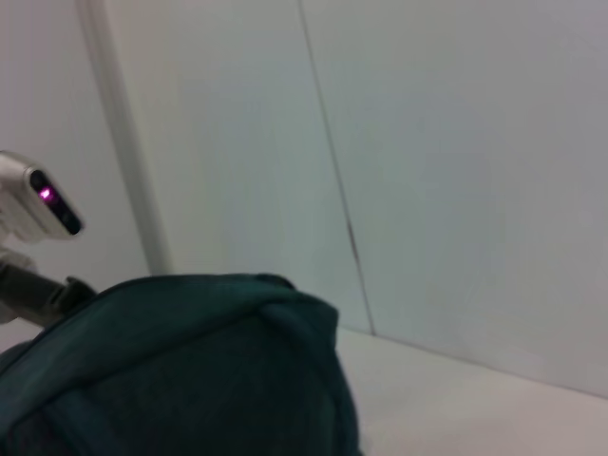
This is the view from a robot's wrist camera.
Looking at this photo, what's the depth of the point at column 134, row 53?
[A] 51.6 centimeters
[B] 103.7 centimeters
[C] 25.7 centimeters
[B] 103.7 centimeters
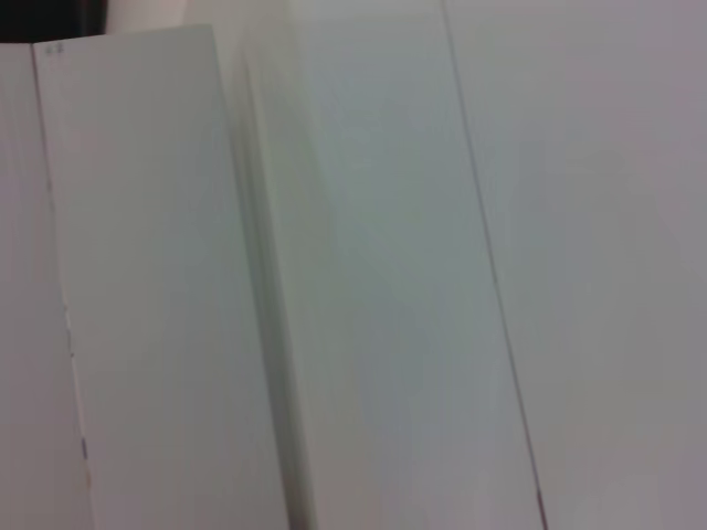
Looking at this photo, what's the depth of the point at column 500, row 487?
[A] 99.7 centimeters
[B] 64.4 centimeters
[B] 64.4 centimeters
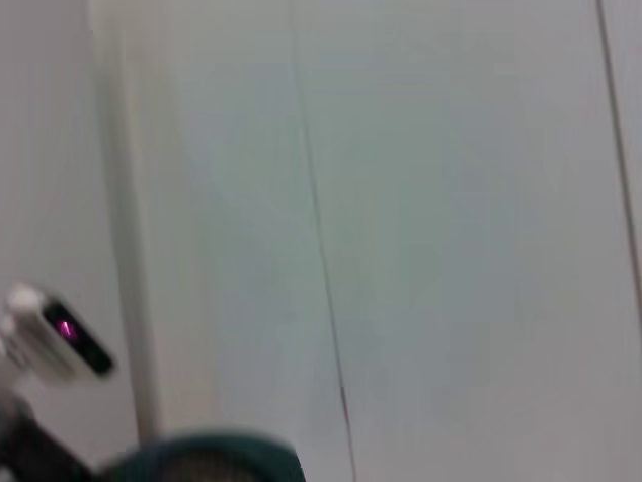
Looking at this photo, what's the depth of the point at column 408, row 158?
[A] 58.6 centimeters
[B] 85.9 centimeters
[A] 58.6 centimeters
